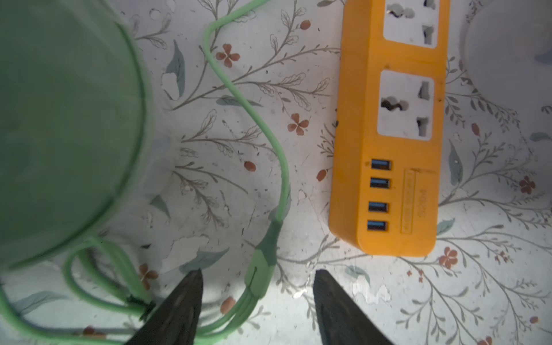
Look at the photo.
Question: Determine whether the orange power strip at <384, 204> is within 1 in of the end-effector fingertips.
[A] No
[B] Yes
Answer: A

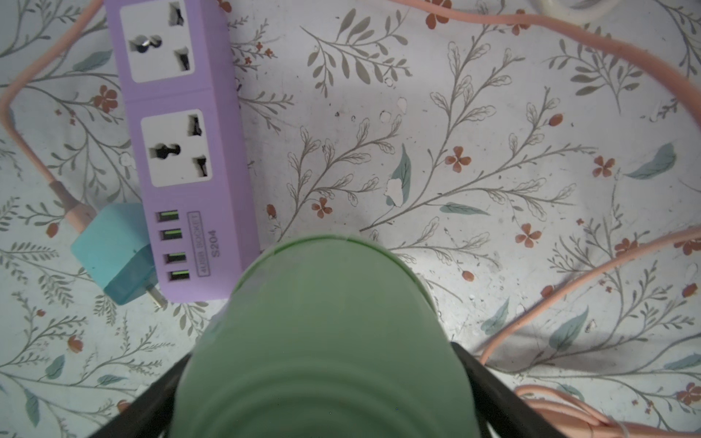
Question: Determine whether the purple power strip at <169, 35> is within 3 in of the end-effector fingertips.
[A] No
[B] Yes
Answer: A

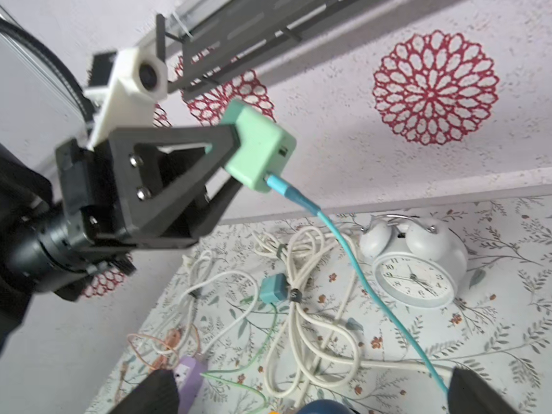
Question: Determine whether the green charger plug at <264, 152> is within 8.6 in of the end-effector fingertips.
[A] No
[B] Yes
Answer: B

